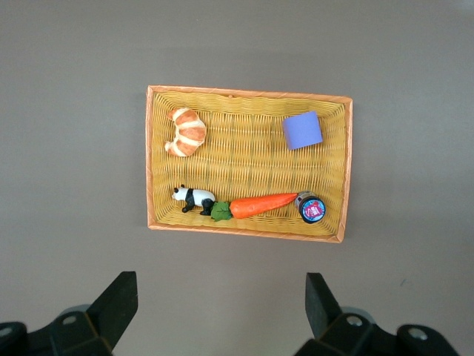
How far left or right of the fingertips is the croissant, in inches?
left 3.7 in
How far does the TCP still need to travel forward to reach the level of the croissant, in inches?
~16.3 in
